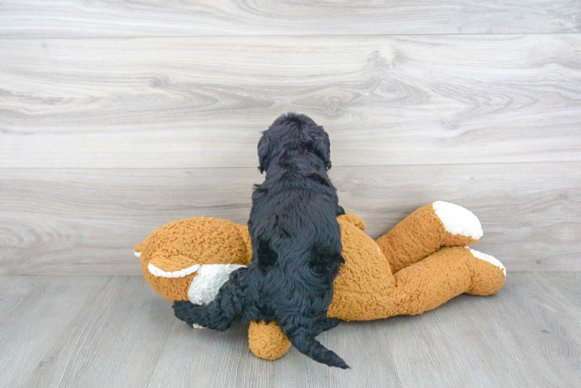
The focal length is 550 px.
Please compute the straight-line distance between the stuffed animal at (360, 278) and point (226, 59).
41.9 cm
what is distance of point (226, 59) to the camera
90.9 cm
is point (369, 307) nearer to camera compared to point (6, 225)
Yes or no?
yes
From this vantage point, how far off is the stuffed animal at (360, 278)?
82.2 cm
